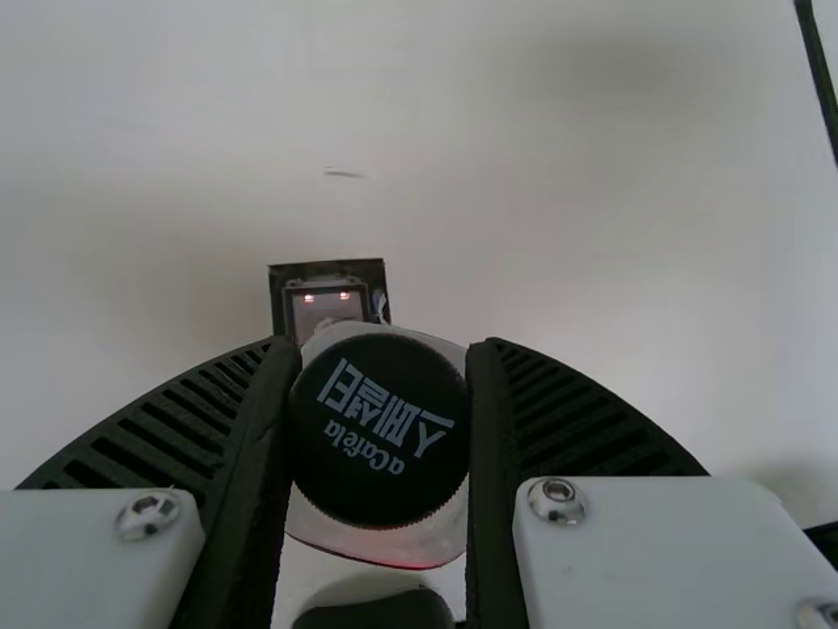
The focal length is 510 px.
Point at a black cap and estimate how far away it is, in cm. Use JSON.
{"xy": [380, 402], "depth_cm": 10.4}
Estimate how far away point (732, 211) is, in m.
0.397
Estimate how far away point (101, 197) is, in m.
0.298
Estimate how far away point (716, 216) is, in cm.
39.3
